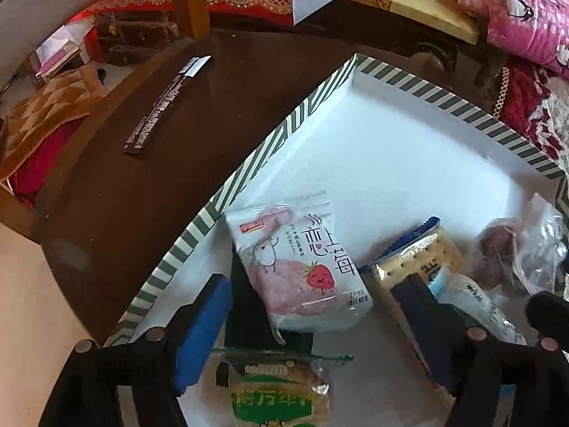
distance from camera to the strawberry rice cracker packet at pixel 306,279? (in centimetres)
13.1 cm
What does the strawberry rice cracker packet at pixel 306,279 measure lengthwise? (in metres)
0.075 m
